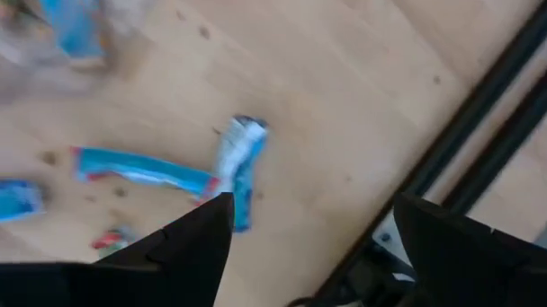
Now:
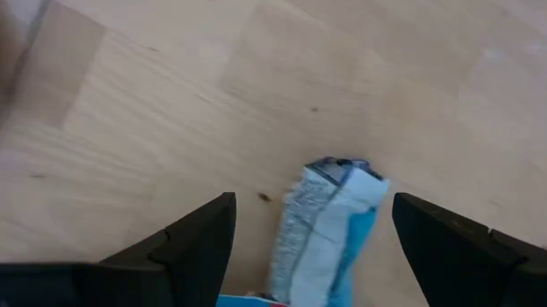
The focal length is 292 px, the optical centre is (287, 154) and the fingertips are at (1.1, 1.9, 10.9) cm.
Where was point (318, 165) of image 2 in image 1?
[238, 118]
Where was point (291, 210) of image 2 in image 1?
[225, 137]
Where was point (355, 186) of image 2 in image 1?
[254, 130]
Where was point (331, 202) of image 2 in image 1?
[244, 136]
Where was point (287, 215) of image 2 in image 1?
[223, 139]
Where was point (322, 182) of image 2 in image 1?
[240, 126]
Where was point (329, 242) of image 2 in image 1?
[240, 153]
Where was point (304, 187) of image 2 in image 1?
[232, 127]
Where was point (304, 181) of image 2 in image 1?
[233, 125]
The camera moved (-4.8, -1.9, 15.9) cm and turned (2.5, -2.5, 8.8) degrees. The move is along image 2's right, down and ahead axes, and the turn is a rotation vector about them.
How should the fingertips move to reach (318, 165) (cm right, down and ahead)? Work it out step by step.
Same point in image 1: (238, 118)
Lens distortion: small
Without the rotation = (238, 118) rotated by (-2.5, 2.5, -8.8) degrees = (247, 138)
Shift in x = 247 - 318 = -71 px
Pixels from centre = 247 - 287 = -40 px
Depth = (focal length · move right - pixels from centre · move ahead) / shift = (292 · (-4.8) - (-40) · 15.9) / (-71) = (-1401.6 - (-636)) / (-71) = -765.6 / (-71) = 10.8 cm
Right of the camera = (x - centre x) · depth / focal length = (318 - 287) · 10.8 / 292 = 1.1 cm
Down from the camera = (y - centre y) · depth / focal length = (165 - 154) · 10.8 / 292 = 0.4 cm
From the fingertips = (right, down, depth) - fingertips = (1.1, 0.4, 10.8) - (1.1, 1.9, 10.9) = (0.0, -1.5, -0.1) cm
Between the fingers? maybe
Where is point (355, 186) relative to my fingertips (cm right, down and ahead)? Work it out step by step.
Same point in image 1: (254, 130)
Lens distortion: small
Without the rotation = (254, 130) rotated by (-2.5, 2.5, -8.8) degrees = (265, 147)
Shift in x = 265 - 355 = -90 px
Pixels from centre = 265 - 287 = -22 px
Depth = (focal length · move right - pixels from centre · move ahead) / shift = (292 · (-4.8) - (-22) · 15.9) / (-90) = (-1401.6 - (-349.8)) / (-90) = -1051.8 / (-90) = 11.7 cm
Right of the camera = (x - centre x) · depth / focal length = (355 - 287) · 11.7 / 292 = 2.7 cm
Down from the camera = (y - centre y) · depth / focal length = (186 - 154) · 11.7 / 292 = 1.3 cm
From the fingertips = (right, down, depth) - fingertips = (2.7, 1.3, 11.7) - (1.1, 1.9, 10.9) = (1.6, -0.6, 0.8) cm
Between the fingers? maybe
